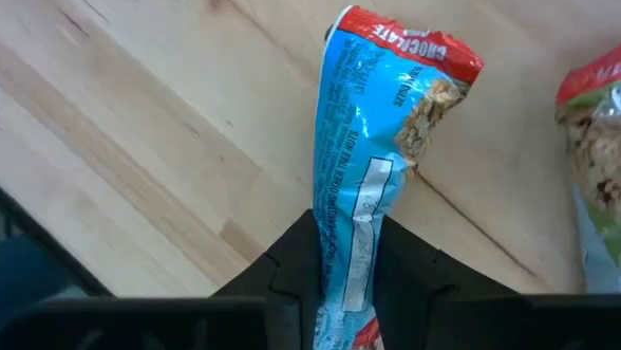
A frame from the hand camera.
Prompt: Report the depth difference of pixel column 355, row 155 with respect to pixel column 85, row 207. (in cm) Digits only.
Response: -11.3

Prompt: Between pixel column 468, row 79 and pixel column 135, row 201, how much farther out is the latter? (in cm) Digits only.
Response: 9.9

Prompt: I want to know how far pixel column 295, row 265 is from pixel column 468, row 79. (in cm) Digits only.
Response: 5.3

